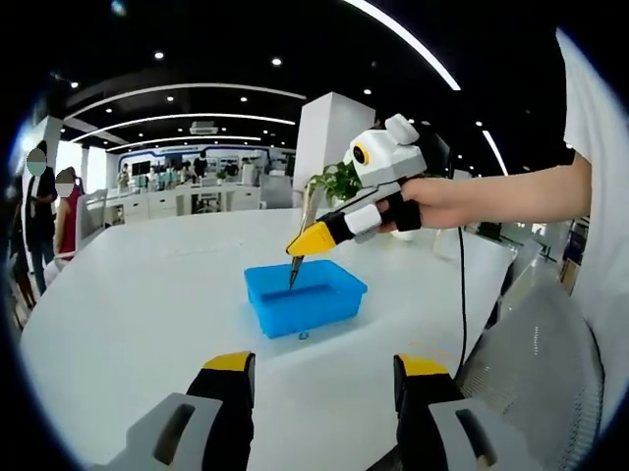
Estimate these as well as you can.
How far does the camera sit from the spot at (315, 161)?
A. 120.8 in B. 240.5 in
A
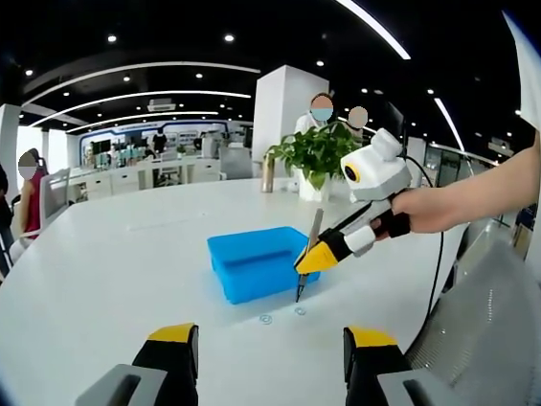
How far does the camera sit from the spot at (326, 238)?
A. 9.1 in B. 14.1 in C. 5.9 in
A
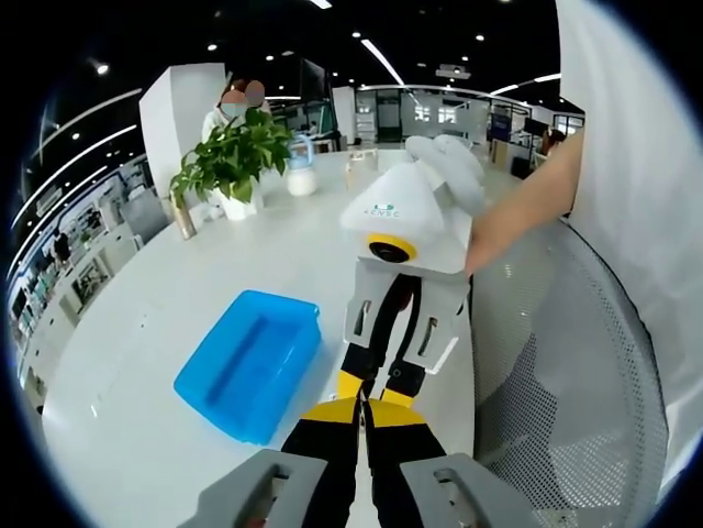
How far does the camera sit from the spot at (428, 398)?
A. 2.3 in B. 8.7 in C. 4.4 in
B
